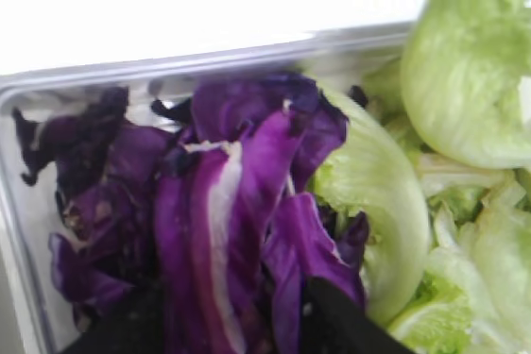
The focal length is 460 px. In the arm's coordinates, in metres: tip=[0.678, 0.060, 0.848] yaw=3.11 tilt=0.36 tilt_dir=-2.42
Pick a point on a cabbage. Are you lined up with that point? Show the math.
Cabbage: pixel (229, 256)
Going straight down, the gripper lands at: (221, 296)
Gap right in the picture ≈ 0.004 m
Gap up in the picture ≈ 0.011 m
Picture right, in the arm's axes = (cos(yaw), sin(yaw)) = (cos(3.11), sin(3.11)) = (-1.000, 0.032)
Picture up, in the arm's axes = (-sin(yaw), cos(yaw)) = (-0.032, -1.000)
Move = gap right × picture right + gap up × picture up = 0.004 × (-1.000, 0.032) + 0.011 × (-0.032, -1.000) = (-0.004, -0.011) m
Goal = tip + move = (0.678, 0.060) + (-0.004, -0.011) = (0.674, 0.049) m
Length of the move = √((-0.004)² + (-0.011)²) = 0.012 m
Lined up (within 0.02 m)? 0.012 < 0.02, so yes
